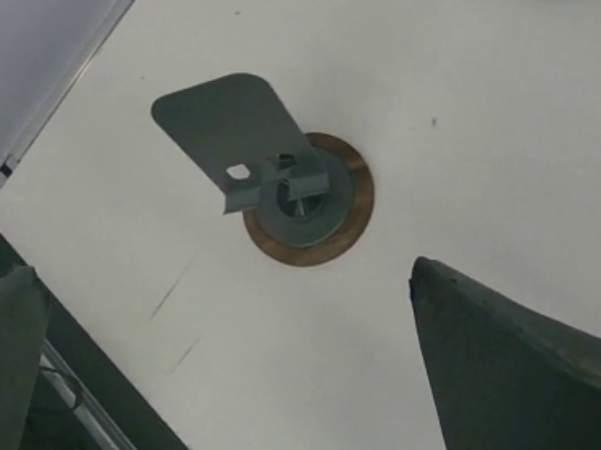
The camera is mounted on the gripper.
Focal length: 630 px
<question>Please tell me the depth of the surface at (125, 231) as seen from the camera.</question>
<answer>Around 48.4 centimetres.</answer>
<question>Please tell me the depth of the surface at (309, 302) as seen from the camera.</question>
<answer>Around 41.8 centimetres.</answer>
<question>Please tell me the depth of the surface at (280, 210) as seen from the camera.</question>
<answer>Around 42.6 centimetres.</answer>
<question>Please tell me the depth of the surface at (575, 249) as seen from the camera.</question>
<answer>Around 37.1 centimetres.</answer>
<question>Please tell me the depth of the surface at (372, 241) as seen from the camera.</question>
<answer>Around 41.3 centimetres.</answer>
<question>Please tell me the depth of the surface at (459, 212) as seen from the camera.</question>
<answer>Around 39.8 centimetres.</answer>
